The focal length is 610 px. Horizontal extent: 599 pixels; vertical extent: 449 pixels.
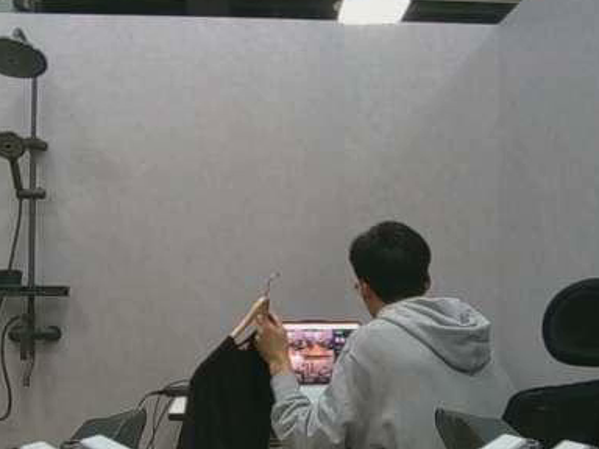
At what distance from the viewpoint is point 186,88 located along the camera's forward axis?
2391 millimetres

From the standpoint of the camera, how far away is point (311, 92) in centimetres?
243.8

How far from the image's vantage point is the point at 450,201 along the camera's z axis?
244.5 centimetres

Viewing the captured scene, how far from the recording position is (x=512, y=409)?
3.414 feet

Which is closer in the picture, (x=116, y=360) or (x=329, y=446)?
(x=329, y=446)

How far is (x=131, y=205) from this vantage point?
7.620 feet

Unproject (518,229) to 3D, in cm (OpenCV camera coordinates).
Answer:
(79.4, 2.5, 228.0)

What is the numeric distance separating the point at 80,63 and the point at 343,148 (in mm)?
1064

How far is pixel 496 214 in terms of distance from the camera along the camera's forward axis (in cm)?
245.6

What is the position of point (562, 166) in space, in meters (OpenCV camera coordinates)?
(0.835, -0.182, 2.024)

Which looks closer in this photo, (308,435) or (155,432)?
(308,435)

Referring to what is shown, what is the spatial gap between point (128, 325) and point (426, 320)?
1.332m

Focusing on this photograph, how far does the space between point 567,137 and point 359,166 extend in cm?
74.1

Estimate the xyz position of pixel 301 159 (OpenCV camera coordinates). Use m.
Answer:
(0.008, -0.245, 2.405)

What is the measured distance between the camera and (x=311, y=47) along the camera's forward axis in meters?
2.456

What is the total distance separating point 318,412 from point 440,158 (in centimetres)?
142.0

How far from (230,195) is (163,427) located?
3.004ft

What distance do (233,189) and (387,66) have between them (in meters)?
0.774

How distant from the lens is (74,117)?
2337 mm

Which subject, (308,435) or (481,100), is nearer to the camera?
(308,435)

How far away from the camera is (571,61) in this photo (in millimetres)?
2001
